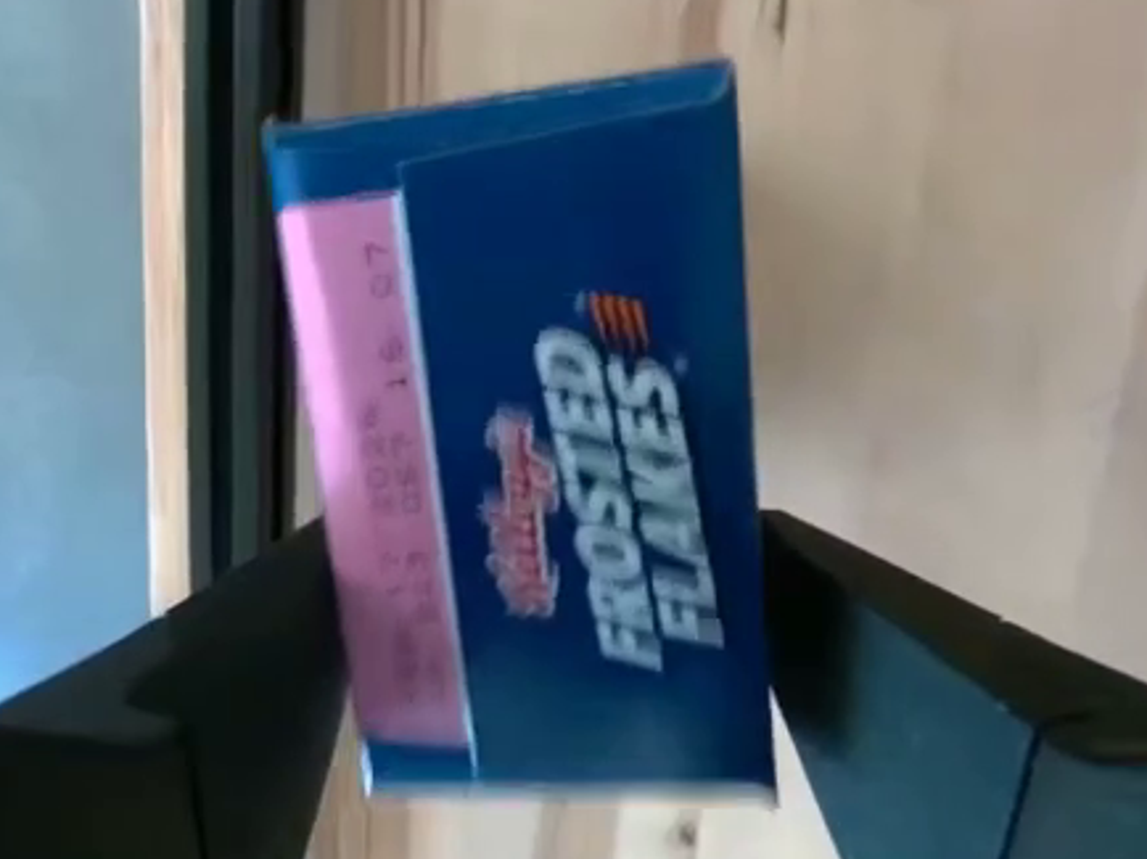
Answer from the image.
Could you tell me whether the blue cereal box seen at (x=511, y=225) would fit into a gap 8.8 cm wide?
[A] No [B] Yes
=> B
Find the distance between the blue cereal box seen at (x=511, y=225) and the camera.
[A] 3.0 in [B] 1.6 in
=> A
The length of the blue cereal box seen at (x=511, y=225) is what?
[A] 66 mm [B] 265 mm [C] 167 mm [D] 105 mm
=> A
